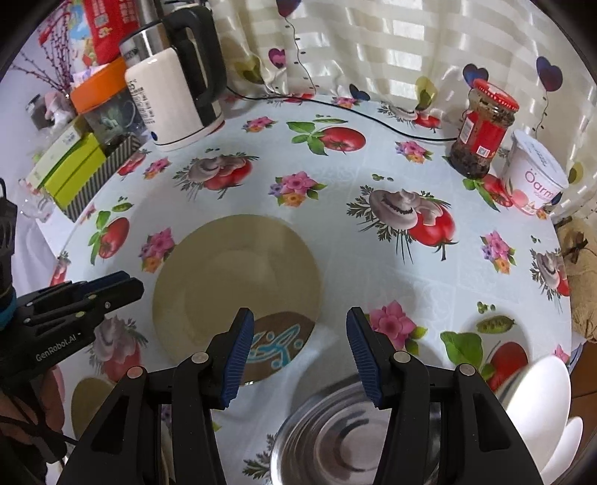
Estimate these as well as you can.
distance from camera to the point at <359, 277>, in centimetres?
18.9 centimetres.
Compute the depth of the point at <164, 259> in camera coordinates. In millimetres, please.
216 millimetres.
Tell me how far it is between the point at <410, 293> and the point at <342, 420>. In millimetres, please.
116 millimetres.
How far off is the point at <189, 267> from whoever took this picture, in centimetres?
19.6 centimetres.
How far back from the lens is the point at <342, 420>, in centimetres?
13.3 centimetres.
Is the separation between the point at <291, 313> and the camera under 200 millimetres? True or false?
True.
